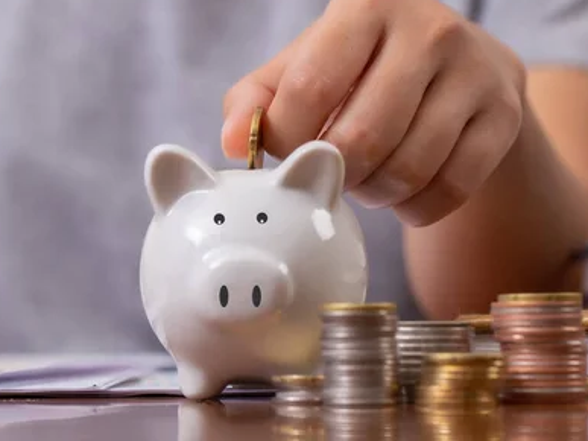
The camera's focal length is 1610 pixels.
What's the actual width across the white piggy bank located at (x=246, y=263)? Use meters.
0.069 meters
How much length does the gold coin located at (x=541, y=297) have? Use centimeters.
2.5 centimeters
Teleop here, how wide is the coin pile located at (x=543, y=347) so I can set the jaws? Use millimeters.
25 millimeters
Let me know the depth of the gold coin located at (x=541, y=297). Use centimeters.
47.8 centimeters
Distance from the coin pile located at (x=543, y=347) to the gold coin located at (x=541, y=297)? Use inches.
0.6 inches
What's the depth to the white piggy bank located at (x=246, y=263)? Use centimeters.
47.7 centimeters
